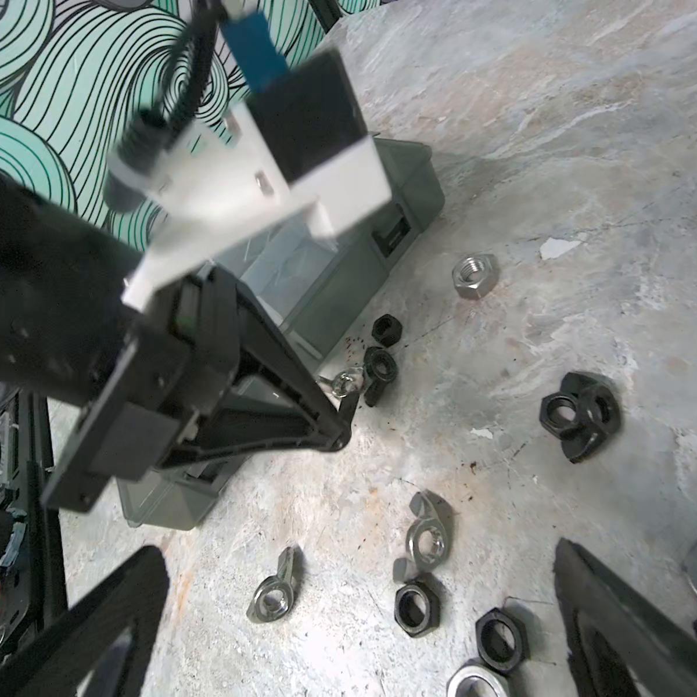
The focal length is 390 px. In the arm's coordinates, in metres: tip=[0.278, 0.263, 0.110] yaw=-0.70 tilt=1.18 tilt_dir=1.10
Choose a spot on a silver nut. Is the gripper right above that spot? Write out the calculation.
Silver nut: pixel (477, 269)
Going straight down, the gripper lands at: (471, 608)
Gap right in the image ≈ 0.038 m
Gap up in the image ≈ 0.166 m
Image right, in the arm's axes = (cos(yaw), sin(yaw)) = (cos(-0.70), sin(-0.70)) = (0.765, -0.644)
Image up, in the arm's axes = (-sin(yaw), cos(yaw)) = (0.644, 0.765)
Move = gap right × image right + gap up × image up = 0.038 × (0.765, -0.644) + 0.166 × (0.644, 0.765) = (0.136, 0.103) m
Goal = tip + move = (0.278, 0.263) + (0.136, 0.103) = (0.414, 0.366) m
Length of the move = √(0.136² + 0.103²) = 0.171 m
Lined up (within 0.02 m)? 0.171 ≥ 0.02, so no
